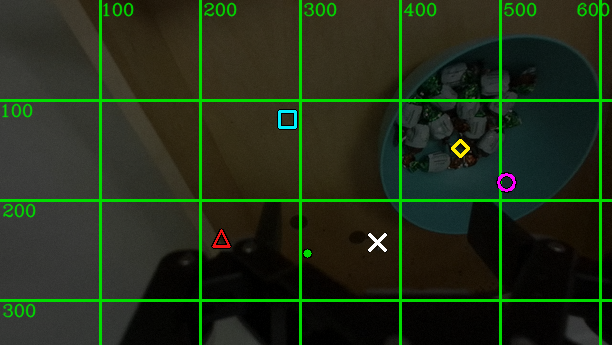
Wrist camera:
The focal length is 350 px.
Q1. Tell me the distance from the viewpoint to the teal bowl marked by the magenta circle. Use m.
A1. 0.342 m

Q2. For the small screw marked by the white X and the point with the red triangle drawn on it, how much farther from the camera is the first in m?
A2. 0.129 m

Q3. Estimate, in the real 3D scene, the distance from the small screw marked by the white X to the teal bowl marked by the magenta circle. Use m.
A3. 0.150 m

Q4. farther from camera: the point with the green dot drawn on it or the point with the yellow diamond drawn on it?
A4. The point with the green dot drawn on it

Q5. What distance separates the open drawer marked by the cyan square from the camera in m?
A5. 0.327 m

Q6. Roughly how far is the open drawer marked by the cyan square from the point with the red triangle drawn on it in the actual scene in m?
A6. 0.123 m

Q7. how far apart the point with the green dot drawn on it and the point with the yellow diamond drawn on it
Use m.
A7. 0.206 m

